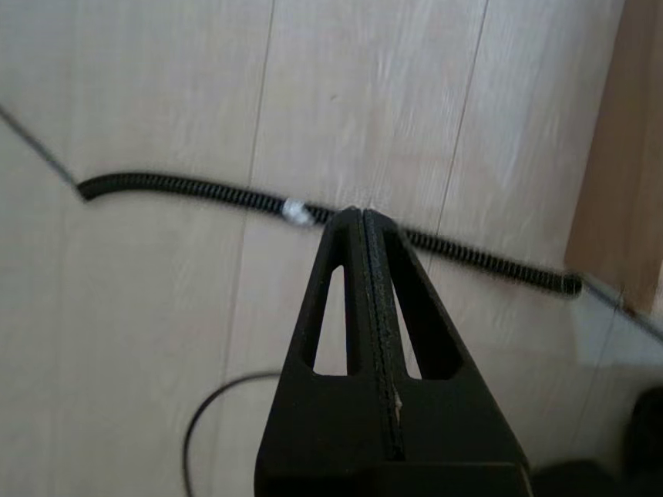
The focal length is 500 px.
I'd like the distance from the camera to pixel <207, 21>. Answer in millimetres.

499

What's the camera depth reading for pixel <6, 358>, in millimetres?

610

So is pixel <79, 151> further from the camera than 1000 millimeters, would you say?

No.

